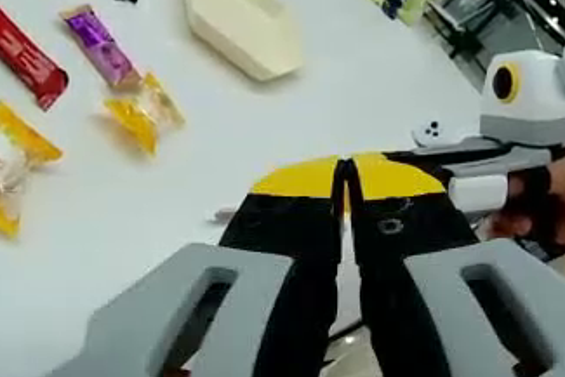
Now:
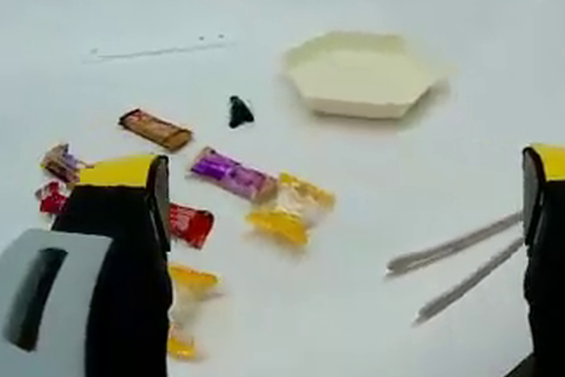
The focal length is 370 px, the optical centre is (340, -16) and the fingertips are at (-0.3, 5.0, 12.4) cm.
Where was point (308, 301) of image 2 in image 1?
[137, 215]
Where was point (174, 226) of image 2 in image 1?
[27, 71]
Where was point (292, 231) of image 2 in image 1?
[143, 137]
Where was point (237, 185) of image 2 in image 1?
[103, 61]
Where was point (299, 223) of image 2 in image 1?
[152, 131]
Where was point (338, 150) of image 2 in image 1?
[200, 78]
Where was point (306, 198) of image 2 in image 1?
[164, 110]
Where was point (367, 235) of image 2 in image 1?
[201, 173]
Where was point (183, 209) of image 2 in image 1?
[44, 57]
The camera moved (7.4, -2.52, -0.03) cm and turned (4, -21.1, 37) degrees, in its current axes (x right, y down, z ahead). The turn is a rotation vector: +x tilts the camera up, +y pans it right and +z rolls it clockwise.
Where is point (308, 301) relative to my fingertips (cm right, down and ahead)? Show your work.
Same point in image 1: (137, 215)
Lens distortion: significant, but it mostly cancels in the depth
With the camera's turn undone = (137, 215) rotated by (-4, 21.1, -37) degrees = (456, 273)
Parallax in x = 456 - 308 = 148 px
Pixels from centre = 456 - 340 = 116 px
Depth = (focal length × move right - pixels from centre × move ahead) / parallax = (370 × 7.4 - 116 × (-0.03)) / 148 = (2738 - (-3.48)) / 148 = 2741.48 / 148 = 18.5 cm
Right of the camera ≈ -2.2 cm
Down from the camera ≈ 22.0 cm
From the fingertips = (right, down, depth) - fingertips = (-2.2, 22.0, 18.5) - (-0.3, 5.0, 12.4) = (-1.9, 17.0, 6.1) cm
Between the fingers? no
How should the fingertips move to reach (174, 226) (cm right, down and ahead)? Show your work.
Same point in image 1: (27, 71)
Lens distortion: significant, but it mostly cancels in the depth
With the camera's turn undone = (27, 71) rotated by (-4, 21.1, -37) degrees = (298, 190)
Parallax in x = 298 - 174 = 124 px
Pixels from centre = 298 - 340 = -42 px
Depth = (focal length × move right - pixels from centre × move ahead) / parallax = (370 × 7.4 - (-42) × (-0.03)) / 124 = (2738 - 1.26) / 124 = 2736.74 / 124 = 22.1 cm
Right of the camera ≈ -12.9 cm
Down from the camera ≈ 18.9 cm
From the fingertips = (right, down, depth) - fingertips = (-12.9, 18.9, 22.1) - (-0.3, 5.0, 12.4) = (-12.6, 13.9, 9.7) cm
Between the fingers? no
